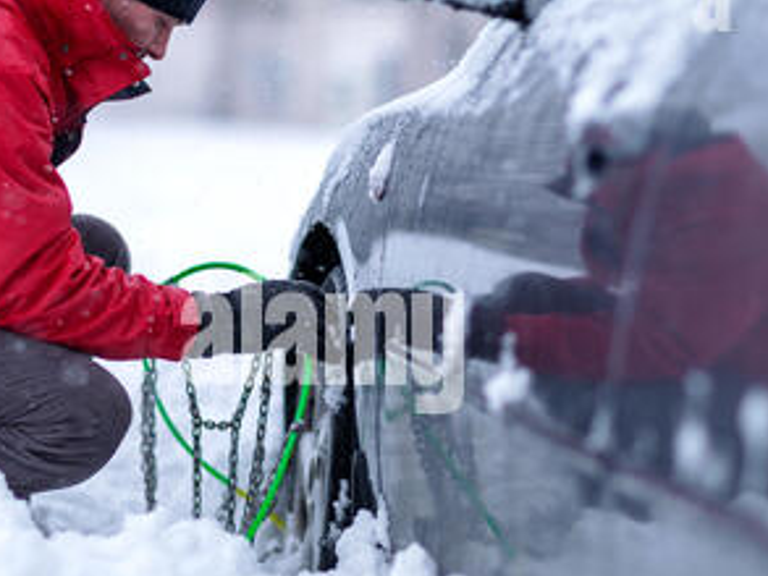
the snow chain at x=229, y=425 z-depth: 298 centimeters
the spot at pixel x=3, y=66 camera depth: 242 centimeters
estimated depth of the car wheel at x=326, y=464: 273 centimeters
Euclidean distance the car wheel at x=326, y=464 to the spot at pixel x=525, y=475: 87 centimeters
